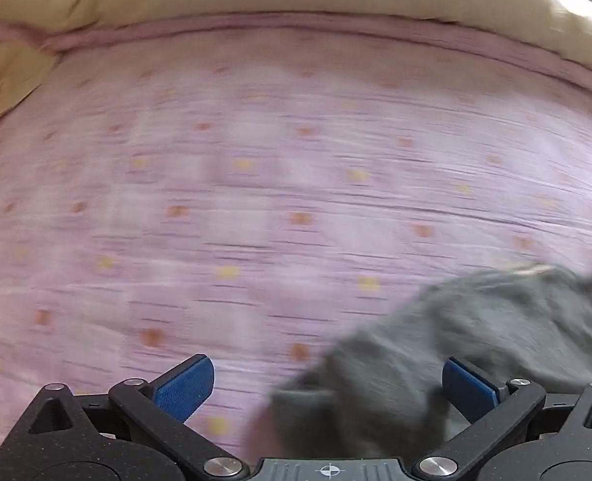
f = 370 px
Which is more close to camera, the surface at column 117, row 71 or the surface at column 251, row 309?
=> The surface at column 251, row 309
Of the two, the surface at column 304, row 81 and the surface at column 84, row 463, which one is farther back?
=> The surface at column 304, row 81
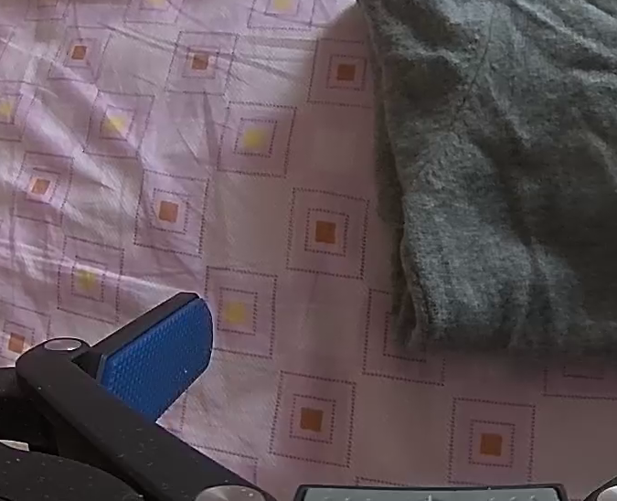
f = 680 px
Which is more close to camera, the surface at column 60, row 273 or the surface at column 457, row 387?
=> The surface at column 457, row 387
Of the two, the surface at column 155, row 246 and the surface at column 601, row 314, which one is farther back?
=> The surface at column 155, row 246
